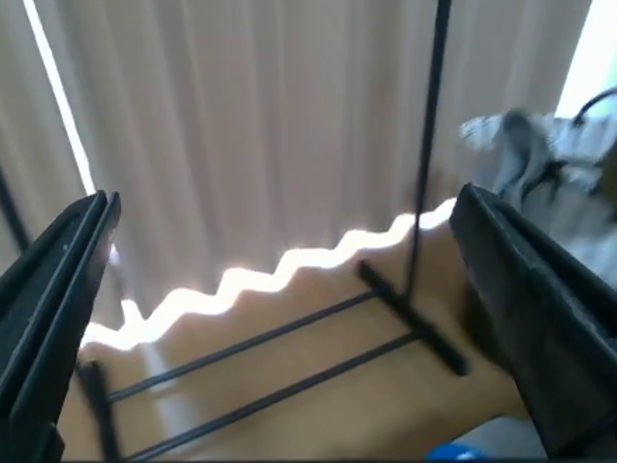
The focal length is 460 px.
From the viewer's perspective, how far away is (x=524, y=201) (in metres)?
0.800

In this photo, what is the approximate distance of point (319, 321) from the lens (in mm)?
1139

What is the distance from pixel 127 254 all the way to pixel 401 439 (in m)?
0.693

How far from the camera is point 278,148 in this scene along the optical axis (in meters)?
1.050

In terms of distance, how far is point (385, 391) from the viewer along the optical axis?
999 mm

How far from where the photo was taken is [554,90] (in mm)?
1380

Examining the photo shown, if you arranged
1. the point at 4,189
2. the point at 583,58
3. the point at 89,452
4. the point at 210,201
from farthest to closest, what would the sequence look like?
the point at 583,58
the point at 210,201
the point at 89,452
the point at 4,189

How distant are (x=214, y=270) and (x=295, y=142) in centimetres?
37.8

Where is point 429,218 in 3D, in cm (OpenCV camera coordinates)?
(35.1, -3.8, 140.5)

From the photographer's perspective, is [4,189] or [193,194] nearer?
[4,189]

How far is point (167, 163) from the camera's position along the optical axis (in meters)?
0.944

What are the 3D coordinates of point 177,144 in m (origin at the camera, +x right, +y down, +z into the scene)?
(-0.274, -0.183, 0.923)

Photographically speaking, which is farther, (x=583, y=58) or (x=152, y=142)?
(x=583, y=58)

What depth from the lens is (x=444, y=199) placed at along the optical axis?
56.16 inches

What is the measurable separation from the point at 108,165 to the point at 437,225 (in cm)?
97.2

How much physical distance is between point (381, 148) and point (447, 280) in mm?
392

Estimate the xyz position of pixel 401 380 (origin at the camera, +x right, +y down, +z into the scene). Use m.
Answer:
(0.196, 0.323, 1.023)

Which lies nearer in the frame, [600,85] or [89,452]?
[89,452]

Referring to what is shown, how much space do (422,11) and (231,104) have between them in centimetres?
48.0

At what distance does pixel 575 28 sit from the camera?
4.183 ft

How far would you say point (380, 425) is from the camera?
938mm

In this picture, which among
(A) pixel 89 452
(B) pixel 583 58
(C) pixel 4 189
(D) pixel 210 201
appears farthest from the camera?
(B) pixel 583 58

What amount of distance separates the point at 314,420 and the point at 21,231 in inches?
26.00
